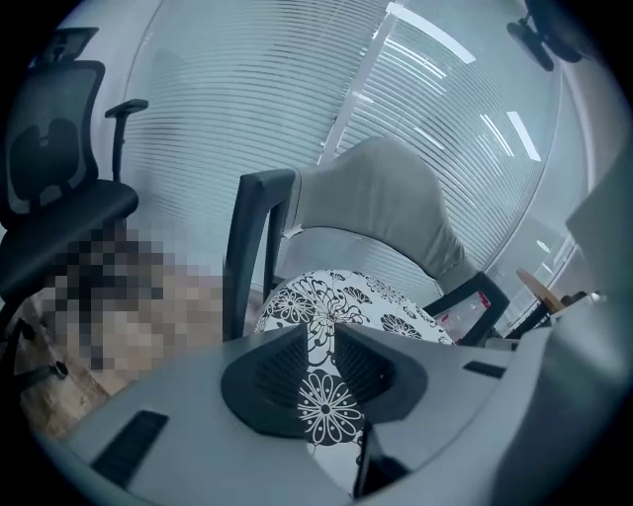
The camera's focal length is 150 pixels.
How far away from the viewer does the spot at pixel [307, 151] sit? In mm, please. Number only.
409
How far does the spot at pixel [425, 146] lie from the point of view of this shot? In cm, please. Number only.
36.6
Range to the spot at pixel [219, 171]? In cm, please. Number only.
43.9
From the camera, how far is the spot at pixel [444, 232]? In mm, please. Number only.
331
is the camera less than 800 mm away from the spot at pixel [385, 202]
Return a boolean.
true
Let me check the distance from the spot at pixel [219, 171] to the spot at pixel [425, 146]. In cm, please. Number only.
71.5
